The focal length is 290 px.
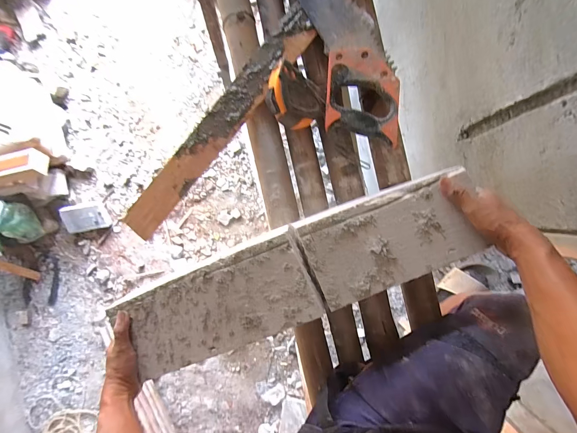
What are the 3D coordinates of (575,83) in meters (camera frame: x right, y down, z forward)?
(0.484, -0.225, 0.493)

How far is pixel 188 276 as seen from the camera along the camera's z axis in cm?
44.9

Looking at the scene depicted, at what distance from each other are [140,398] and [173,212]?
138.0 cm

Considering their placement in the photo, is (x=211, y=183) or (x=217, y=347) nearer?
(x=217, y=347)

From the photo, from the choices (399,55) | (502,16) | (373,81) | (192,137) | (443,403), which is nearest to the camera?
(443,403)

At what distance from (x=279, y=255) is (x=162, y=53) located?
2428mm

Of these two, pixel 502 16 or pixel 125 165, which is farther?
pixel 125 165

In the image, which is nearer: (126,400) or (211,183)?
(126,400)

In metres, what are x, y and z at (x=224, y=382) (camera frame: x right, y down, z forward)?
(-0.509, 1.328, 2.332)

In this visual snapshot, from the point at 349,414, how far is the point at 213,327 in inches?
9.15

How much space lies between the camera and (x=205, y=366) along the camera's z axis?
2345 millimetres

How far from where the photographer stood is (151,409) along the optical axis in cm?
213.1

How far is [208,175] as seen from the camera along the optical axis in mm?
2269

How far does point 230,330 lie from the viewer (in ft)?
1.455

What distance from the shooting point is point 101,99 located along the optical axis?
227.7 centimetres

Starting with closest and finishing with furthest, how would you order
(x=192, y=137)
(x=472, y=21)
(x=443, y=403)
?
1. (x=443, y=403)
2. (x=192, y=137)
3. (x=472, y=21)

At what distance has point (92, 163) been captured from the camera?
7.410ft

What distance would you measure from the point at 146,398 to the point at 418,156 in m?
2.407

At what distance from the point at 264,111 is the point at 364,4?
0.782 ft

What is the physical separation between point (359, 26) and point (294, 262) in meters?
0.376

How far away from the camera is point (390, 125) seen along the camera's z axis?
45.0 centimetres

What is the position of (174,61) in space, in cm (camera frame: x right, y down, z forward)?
(-87.3, -118.3, 223.6)

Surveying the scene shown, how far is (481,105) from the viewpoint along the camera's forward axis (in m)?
0.719
